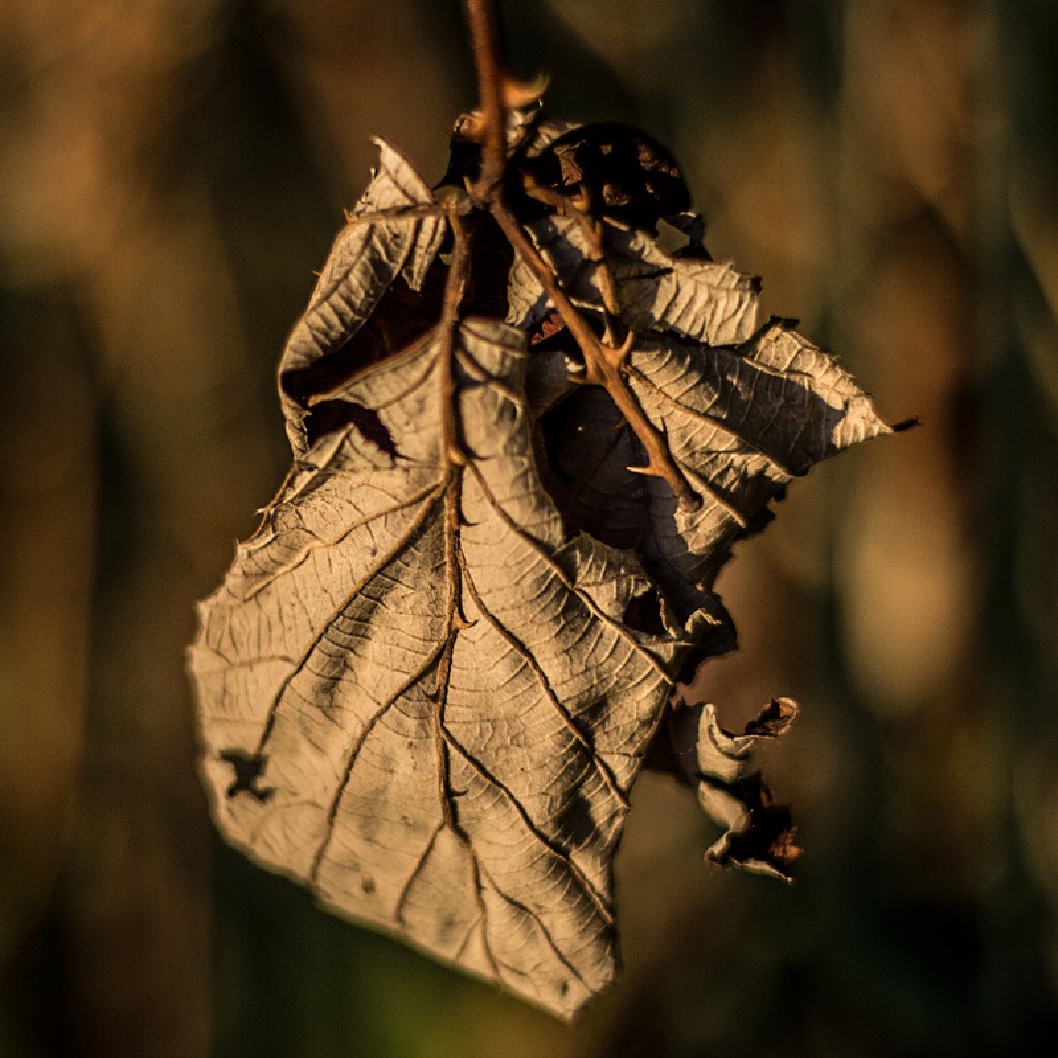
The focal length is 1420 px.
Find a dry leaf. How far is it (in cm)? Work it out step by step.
Location: (508, 553)
Endpoints: (421, 946), (603, 132)
Size in pixels = √((603 - 421)² + (946 - 132)²) = 834 px
Real size ≈ 8.6 cm
Distance from the camera = focal length · real size / size in pixels = 1420 · 8.6 / 834 = 14.6 cm
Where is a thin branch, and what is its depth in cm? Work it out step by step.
Location: (601, 363)
Endpoints: (496, 200), (693, 508)
Size in pixels = √((693 - 496)² + (508 - 200)²) = 366 px
Real size ≈ 3.6 cm
Distance from the camera = focal length · real size / size in pixels = 1420 · 3.6 / 366 = 14.0 cm
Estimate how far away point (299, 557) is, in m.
0.151
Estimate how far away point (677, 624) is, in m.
0.149
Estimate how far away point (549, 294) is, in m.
0.136
